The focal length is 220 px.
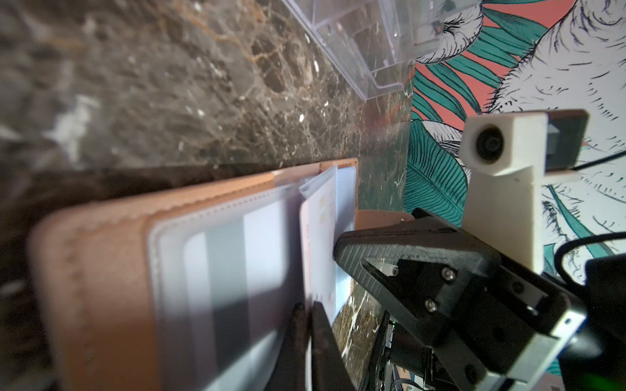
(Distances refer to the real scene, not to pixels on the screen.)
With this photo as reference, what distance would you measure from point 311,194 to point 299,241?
20 millimetres

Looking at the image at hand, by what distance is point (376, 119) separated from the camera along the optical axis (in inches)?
9.31

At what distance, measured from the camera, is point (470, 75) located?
0.547 m

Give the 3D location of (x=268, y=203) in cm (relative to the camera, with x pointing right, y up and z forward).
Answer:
(-1.3, -0.5, 7.6)

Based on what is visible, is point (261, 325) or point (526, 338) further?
point (526, 338)

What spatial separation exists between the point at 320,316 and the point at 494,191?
5.26 inches

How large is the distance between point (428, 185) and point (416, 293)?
1.814 ft

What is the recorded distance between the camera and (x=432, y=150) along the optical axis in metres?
0.605

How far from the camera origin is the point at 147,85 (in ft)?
0.159

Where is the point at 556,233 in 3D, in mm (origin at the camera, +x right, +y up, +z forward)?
(572, -96, 502)

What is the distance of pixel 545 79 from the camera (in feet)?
1.584

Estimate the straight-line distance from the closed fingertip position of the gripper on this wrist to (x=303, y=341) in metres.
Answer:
0.023

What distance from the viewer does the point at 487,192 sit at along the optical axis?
14.3 cm

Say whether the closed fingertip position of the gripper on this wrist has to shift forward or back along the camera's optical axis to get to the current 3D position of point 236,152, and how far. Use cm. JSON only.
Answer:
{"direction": "back", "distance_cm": 2.2}

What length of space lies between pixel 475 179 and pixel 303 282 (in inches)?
5.38

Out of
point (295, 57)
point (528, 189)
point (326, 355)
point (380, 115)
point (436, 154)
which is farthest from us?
point (436, 154)

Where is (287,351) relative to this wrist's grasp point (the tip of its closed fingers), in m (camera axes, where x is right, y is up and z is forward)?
(-0.005, 0.004, -0.027)

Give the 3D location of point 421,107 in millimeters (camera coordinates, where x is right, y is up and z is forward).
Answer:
(318, 210, 606)

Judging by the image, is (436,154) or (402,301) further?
(436,154)

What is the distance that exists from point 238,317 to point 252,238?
22 millimetres

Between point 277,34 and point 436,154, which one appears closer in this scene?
point 277,34

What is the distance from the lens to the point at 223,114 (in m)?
0.066

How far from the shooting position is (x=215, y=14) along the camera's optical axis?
2.40 inches

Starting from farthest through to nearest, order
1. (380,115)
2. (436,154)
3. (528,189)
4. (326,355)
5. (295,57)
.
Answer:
(436,154) > (380,115) > (528,189) > (295,57) > (326,355)

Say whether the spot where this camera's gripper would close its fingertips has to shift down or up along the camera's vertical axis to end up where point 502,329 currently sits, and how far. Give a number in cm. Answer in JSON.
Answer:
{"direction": "down", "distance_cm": 1.7}

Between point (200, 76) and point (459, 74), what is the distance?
0.693 m

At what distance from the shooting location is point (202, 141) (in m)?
0.061
